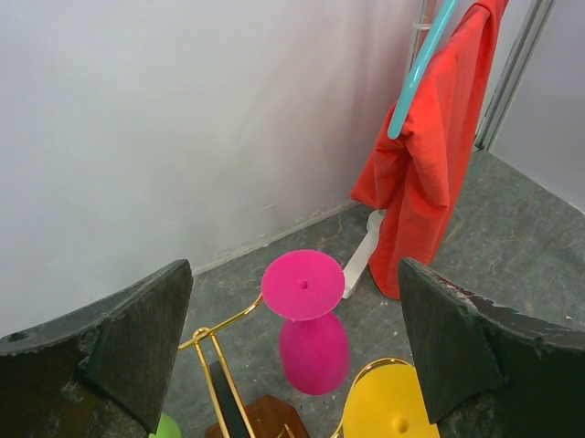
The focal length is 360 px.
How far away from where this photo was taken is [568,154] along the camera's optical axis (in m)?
0.734

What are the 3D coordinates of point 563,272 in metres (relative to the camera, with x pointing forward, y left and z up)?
(0.617, -0.464, -0.095)

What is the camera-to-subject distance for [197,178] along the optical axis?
0.515 m

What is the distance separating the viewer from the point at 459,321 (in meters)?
0.092

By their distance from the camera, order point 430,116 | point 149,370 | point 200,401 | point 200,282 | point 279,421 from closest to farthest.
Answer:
point 149,370, point 430,116, point 279,421, point 200,401, point 200,282

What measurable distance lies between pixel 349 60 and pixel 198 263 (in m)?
0.414

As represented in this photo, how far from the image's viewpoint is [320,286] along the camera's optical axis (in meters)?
0.320

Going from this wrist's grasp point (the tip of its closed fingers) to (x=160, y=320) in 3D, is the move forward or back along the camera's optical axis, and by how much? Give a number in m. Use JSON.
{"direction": "back", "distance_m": 0.034}

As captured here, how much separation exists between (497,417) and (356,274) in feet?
1.756

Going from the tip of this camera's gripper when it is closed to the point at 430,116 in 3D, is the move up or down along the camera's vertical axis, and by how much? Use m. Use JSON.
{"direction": "up", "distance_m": 0.115}

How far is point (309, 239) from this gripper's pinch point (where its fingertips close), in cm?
53.7

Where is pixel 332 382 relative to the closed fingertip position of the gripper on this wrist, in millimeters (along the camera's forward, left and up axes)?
(244, -40, -163)

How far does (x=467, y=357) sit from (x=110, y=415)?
3.46 inches

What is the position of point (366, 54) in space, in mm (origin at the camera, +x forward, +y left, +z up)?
(518, -101, 240)

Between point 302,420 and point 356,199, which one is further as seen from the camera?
point 356,199

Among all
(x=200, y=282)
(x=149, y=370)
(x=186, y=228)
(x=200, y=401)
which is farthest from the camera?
(x=200, y=282)

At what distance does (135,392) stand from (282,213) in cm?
55.9

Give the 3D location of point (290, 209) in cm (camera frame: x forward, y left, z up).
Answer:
(65.6, 1.5, 1.6)

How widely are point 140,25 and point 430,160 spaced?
1.064 feet

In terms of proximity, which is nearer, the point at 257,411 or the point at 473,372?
the point at 473,372

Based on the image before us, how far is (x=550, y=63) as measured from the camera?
0.697 meters

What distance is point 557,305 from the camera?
1.889 ft

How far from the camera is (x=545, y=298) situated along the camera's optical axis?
0.584 metres

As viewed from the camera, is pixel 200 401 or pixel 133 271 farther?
pixel 133 271

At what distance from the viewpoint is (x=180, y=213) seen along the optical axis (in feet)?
1.779

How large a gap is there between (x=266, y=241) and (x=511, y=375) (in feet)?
2.018

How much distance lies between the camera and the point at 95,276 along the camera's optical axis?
1.795 ft
